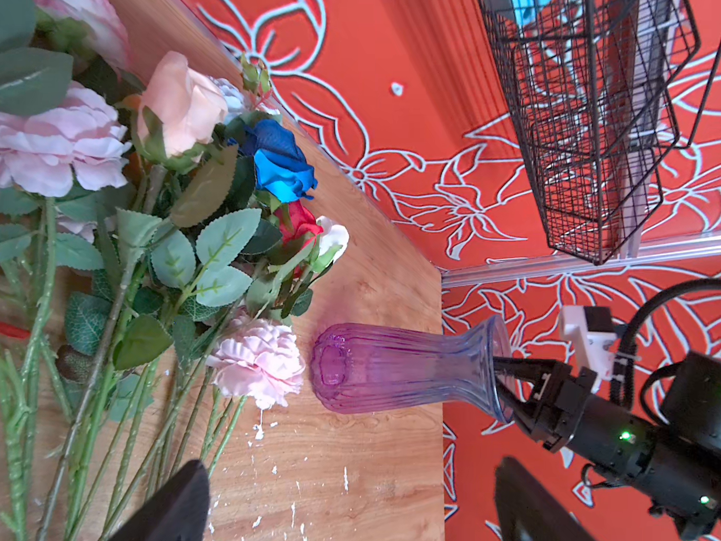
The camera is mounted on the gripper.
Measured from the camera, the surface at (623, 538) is 25.3 inches away.
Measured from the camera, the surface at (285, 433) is 15.4 inches away.
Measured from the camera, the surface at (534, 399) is 13.9 inches away.
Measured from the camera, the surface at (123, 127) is 7.9 inches away.
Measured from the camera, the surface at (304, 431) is 16.5 inches away.
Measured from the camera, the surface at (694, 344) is 26.8 inches away.
